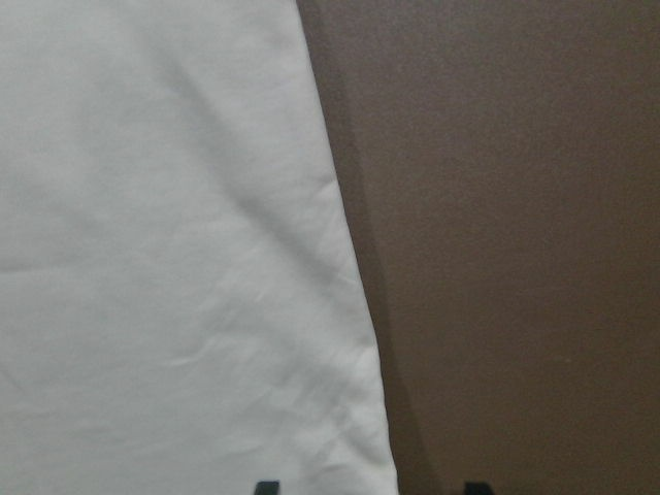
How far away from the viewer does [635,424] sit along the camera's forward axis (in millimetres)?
151

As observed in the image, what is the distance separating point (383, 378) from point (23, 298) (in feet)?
0.405

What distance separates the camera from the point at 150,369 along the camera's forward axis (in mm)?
157

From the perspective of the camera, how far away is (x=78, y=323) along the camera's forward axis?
159 millimetres

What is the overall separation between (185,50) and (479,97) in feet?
0.328

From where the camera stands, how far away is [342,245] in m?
0.155

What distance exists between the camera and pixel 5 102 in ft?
0.535

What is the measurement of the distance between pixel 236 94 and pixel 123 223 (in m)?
0.057

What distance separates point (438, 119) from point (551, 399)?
0.098 meters

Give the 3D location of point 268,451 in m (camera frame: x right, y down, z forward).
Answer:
(-0.020, 0.067, 0.155)

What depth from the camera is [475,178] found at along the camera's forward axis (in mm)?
157

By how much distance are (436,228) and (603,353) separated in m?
0.066

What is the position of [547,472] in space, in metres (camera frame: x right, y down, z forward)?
(0.069, 0.072, 0.151)

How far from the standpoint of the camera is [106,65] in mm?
162

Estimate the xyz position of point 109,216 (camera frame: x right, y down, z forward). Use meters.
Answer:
(-0.074, -0.010, 0.160)

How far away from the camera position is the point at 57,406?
0.520 ft

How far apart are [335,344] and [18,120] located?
13.2 centimetres

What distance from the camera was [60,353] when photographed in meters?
0.159
